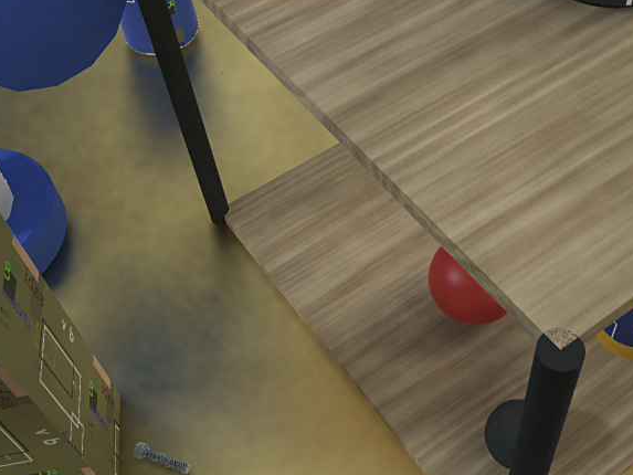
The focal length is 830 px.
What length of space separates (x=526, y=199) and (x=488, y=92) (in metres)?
0.055

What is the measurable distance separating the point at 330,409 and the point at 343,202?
0.159 m

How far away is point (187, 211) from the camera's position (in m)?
0.628

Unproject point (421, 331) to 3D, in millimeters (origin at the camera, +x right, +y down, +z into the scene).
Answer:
(68, 61, 534)

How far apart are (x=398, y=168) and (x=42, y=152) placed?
17.88 inches

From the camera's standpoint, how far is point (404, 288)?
0.555 meters

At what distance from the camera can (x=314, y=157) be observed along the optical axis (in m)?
0.635

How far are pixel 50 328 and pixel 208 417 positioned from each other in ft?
0.432

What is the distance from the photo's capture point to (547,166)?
0.296 meters

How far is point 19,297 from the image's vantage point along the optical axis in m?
0.398

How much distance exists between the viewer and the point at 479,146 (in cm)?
30.5

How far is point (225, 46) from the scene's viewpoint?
738 mm

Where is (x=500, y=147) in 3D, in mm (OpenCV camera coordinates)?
(68, -33, 304)

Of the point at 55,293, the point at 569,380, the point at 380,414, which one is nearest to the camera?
the point at 569,380

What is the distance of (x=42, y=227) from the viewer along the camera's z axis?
59.1 cm

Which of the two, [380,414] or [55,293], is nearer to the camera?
[380,414]

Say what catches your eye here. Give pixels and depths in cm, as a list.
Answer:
- bolt (159, 457): 50.4 cm
